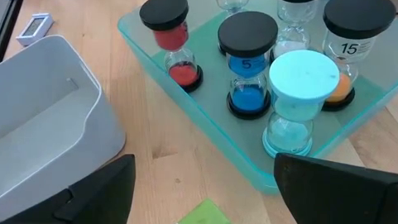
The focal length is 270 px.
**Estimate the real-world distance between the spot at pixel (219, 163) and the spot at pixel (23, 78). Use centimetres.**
Around 24.3 cm

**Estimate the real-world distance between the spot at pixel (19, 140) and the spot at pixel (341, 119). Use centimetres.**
Around 36.4 cm

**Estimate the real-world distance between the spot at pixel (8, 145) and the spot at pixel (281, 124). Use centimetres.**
Around 31.6 cm

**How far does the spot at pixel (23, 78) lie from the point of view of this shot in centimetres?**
Around 29.9 cm

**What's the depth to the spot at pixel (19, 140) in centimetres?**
Around 31.6 cm

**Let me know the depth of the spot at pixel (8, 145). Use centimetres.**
Around 31.4 cm

